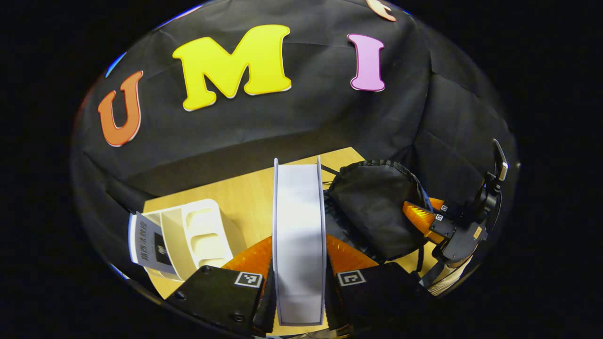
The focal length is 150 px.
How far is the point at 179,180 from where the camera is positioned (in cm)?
46.8

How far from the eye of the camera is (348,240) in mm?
378

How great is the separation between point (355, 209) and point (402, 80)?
563mm

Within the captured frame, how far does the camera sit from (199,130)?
38.7cm

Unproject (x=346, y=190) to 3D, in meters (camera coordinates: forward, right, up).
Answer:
(0.341, 0.109, -0.045)

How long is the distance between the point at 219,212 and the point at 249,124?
320 millimetres

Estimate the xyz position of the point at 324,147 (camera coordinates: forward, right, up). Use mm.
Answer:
(652, 107, 130)

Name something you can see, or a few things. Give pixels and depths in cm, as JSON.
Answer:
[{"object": "book", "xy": [299, 235], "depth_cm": 10.5}]

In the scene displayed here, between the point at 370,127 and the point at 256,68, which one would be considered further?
the point at 370,127

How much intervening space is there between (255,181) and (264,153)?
12.9 cm

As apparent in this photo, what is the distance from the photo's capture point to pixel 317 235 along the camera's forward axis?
0.10m

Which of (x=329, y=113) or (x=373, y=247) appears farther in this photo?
(x=329, y=113)

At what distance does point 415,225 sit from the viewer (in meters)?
0.20

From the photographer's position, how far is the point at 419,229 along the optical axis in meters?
0.19

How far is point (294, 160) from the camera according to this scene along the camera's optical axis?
652mm

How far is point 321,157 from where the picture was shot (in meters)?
0.67

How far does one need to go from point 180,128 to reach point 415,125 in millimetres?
889

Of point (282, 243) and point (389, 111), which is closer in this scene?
point (282, 243)
